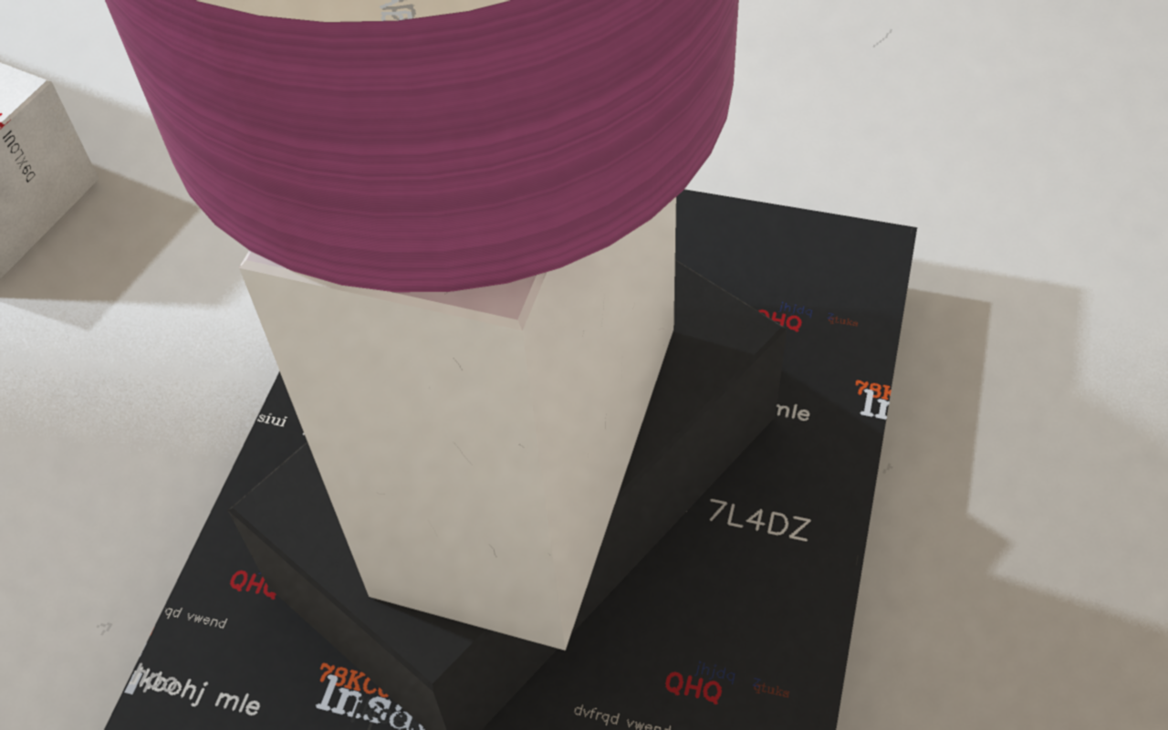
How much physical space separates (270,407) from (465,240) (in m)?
0.163

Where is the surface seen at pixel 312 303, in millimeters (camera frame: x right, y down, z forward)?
(-33, -8, 161)

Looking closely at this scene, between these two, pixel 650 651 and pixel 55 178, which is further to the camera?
pixel 55 178

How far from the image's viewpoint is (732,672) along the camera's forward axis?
257mm

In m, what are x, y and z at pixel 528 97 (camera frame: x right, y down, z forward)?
(-0.006, -0.027, 0.134)

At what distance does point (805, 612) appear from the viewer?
264 millimetres

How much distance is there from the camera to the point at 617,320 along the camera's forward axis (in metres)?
0.205

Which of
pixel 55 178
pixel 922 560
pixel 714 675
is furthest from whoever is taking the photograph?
pixel 55 178

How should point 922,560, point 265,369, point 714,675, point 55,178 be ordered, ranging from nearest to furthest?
point 714,675 < point 922,560 < point 265,369 < point 55,178

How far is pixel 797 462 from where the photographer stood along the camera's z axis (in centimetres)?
28.4

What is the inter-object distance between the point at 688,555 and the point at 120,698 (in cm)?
11.7

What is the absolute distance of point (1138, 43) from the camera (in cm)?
38.8

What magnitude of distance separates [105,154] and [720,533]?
8.60 inches

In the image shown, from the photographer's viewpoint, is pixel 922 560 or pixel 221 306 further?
pixel 221 306

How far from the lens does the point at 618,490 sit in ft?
0.792

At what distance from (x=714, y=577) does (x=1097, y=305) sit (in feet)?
0.439

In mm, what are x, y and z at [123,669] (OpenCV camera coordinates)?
(-100, 66, 286)

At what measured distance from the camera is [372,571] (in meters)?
0.222

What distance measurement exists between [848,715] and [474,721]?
80mm

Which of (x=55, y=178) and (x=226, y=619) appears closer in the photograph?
(x=226, y=619)

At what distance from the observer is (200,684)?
260mm

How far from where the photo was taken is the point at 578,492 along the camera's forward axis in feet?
0.675

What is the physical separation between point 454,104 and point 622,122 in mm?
21
